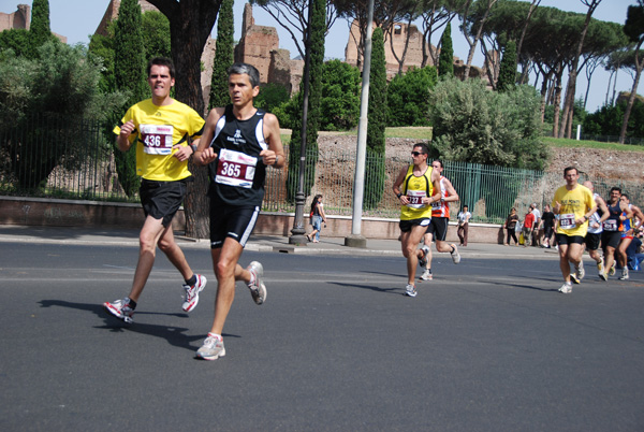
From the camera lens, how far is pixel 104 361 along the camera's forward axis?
4.21 metres

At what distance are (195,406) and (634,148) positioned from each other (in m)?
47.5

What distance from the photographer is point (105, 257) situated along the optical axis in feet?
36.9

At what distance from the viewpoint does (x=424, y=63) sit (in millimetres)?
64500

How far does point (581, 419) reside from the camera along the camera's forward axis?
155 inches

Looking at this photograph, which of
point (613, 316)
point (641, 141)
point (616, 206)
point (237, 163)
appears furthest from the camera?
point (641, 141)

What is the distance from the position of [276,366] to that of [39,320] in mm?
1943

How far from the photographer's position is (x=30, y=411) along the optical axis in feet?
10.8

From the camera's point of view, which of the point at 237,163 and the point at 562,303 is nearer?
the point at 237,163

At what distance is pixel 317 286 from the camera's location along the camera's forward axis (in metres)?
8.77

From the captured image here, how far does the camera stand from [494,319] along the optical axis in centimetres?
711

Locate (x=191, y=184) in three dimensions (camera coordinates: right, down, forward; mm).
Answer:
(-3156, -766, 17047)

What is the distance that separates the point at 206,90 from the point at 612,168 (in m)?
42.0

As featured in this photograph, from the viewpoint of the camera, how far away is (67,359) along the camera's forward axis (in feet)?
13.8

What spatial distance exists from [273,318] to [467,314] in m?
2.28

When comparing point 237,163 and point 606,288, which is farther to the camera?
point 606,288

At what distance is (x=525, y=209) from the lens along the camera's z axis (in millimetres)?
28453

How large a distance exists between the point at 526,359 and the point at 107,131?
1651 centimetres

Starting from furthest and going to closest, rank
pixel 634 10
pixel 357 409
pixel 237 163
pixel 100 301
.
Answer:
pixel 634 10 → pixel 100 301 → pixel 237 163 → pixel 357 409

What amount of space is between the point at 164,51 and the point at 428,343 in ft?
169

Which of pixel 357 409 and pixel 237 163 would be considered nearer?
pixel 357 409

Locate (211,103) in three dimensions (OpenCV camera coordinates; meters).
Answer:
(-6.14, -6.26, 39.34)

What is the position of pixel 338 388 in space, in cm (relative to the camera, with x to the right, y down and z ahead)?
(10, 101, 411)
